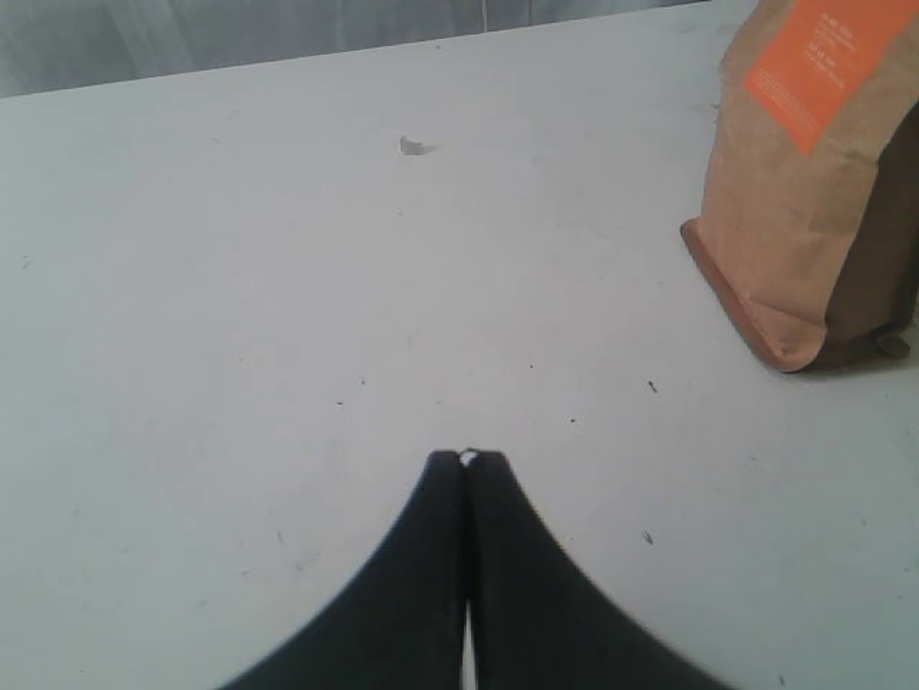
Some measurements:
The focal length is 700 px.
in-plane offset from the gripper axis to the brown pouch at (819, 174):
Right by 13 centimetres; up by 3 centimetres
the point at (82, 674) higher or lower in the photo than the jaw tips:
Lower
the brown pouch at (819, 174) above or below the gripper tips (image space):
Above
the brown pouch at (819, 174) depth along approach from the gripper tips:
17 centimetres
